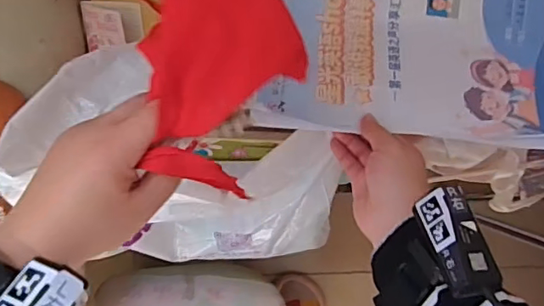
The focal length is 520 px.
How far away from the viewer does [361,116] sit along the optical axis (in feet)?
1.55

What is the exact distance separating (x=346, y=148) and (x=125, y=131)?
238 millimetres

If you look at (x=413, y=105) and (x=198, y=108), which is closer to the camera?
(x=198, y=108)

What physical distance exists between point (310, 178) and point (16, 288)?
322 millimetres

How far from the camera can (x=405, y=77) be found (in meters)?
0.49

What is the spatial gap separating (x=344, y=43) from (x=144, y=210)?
0.917 feet

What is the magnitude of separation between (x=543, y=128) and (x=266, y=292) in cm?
46.5

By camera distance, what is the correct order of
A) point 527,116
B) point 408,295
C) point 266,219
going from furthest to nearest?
point 266,219
point 527,116
point 408,295

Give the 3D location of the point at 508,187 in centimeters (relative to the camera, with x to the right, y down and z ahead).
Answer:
(32.3, 4.7, 69.7)

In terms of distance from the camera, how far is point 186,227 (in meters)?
0.60

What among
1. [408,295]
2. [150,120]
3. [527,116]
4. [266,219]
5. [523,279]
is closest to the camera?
[150,120]

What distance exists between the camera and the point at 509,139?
1.497ft

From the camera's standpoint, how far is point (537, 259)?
0.69 m

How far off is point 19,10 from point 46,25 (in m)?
0.03

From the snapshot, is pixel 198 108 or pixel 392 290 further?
pixel 392 290

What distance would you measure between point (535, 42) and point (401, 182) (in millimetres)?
243

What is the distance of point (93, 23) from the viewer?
1.969 ft

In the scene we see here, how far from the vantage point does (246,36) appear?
32.7 cm

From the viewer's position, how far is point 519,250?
70.6 centimetres

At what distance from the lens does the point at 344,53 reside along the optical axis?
1.669 feet

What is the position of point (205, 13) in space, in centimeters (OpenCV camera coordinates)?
(-4.0, -8.6, 32.0)

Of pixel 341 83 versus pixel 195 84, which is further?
pixel 341 83

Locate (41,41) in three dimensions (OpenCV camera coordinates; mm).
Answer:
(-245, -120, 573)
